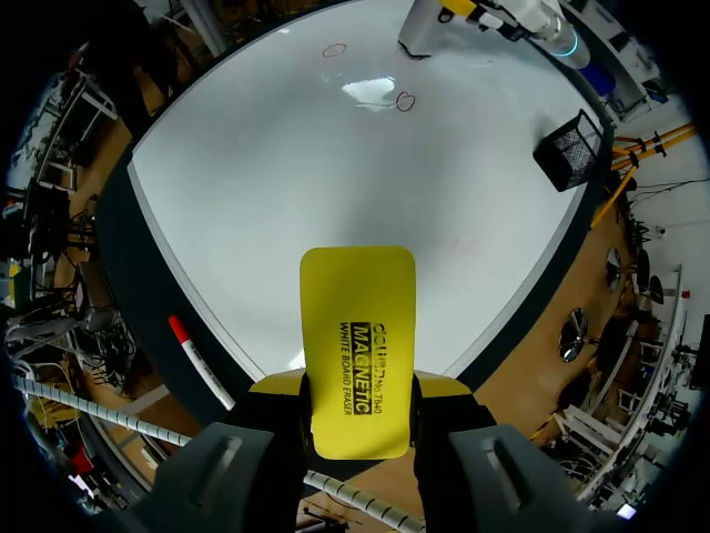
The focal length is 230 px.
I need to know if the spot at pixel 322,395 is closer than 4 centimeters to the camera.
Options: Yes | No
No
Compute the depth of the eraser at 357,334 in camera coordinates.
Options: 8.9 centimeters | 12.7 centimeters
8.9 centimeters
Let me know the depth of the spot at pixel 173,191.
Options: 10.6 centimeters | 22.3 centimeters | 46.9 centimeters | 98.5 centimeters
22.3 centimeters
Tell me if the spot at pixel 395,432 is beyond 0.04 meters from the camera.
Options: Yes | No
Yes
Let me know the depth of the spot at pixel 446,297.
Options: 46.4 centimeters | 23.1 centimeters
23.1 centimeters
